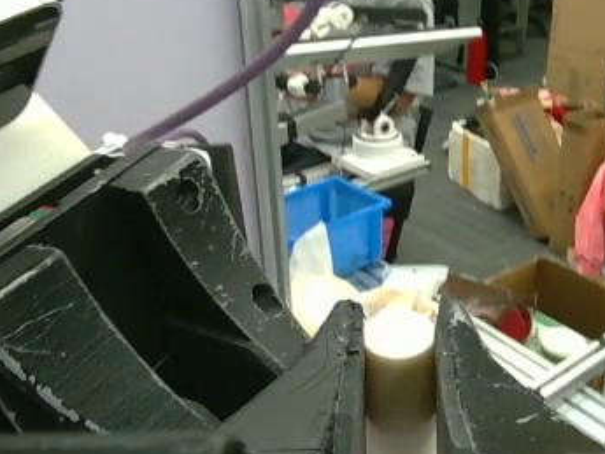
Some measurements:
point <56, 269>-to-point <395, 72> depth gap (cm) ... 128
camera-to-point <402, 244> distance (cm) ... 287
point <395, 123> depth from viewpoint (cm) ... 153
